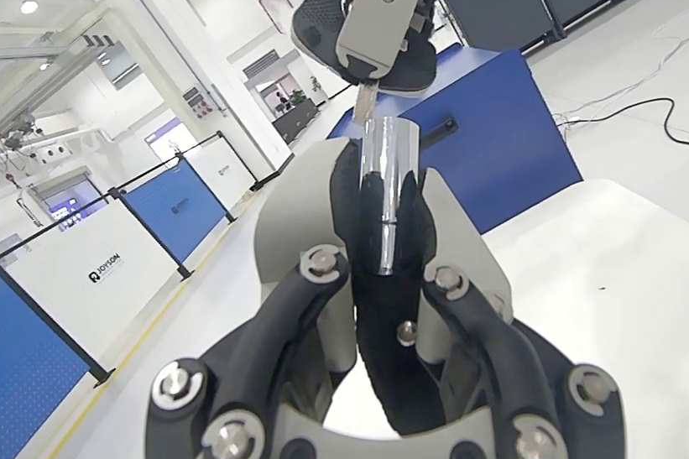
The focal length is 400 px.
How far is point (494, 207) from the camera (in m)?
0.665
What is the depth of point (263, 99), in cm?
774.7
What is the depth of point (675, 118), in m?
1.734
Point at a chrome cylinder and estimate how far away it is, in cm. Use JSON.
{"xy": [392, 141], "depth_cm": 12.8}
